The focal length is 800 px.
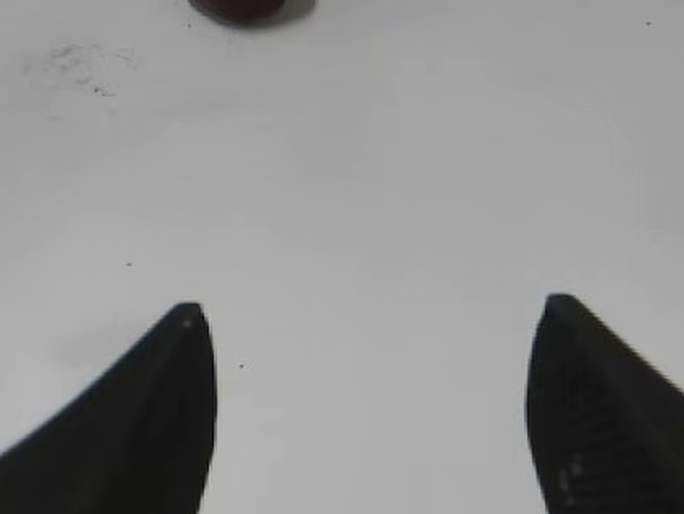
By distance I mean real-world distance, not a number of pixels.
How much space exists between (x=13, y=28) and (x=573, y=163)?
1.007ft

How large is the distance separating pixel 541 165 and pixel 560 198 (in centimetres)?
2.0

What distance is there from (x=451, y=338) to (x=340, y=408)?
5.1 cm

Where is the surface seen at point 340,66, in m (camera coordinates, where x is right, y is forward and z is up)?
(-0.001, 0.412, 0.100)

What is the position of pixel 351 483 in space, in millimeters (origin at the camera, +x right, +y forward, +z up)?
(4, 293, -80)

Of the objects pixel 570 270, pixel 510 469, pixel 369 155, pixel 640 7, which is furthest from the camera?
pixel 640 7

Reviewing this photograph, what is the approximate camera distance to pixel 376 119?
0.39 m

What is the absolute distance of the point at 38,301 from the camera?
1.125 feet

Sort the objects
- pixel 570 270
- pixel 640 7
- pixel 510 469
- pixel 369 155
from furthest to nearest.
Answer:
pixel 640 7 → pixel 369 155 → pixel 570 270 → pixel 510 469

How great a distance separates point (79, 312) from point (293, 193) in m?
0.10

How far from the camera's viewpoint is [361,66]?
41.2 centimetres

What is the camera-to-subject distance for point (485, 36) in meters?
0.42

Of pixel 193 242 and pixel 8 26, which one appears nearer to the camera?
pixel 193 242

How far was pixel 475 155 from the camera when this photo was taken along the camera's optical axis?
1.217ft

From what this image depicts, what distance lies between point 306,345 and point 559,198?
0.430 feet

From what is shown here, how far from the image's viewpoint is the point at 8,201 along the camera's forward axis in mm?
373

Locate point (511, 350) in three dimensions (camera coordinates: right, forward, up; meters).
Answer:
(0.067, 0.314, -0.036)

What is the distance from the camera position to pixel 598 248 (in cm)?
33.7

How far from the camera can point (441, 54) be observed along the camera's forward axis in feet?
1.36

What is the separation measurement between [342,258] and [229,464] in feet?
0.31

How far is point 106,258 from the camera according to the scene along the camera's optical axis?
35.2 centimetres

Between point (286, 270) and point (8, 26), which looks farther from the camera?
point (8, 26)
